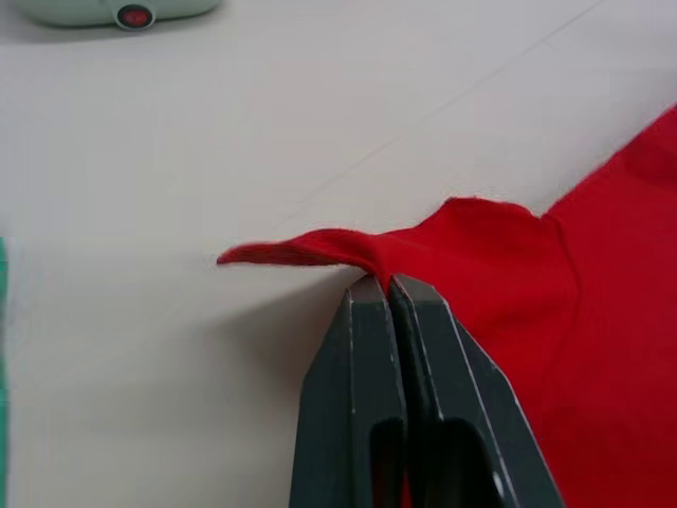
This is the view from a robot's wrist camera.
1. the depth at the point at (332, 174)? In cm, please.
20.4
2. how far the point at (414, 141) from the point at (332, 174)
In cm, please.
5.5
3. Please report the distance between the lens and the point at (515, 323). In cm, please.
11.4
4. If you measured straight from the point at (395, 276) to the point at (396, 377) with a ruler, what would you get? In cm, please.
2.8
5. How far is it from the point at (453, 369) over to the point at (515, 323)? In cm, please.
6.2
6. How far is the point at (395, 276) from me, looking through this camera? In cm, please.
8.4
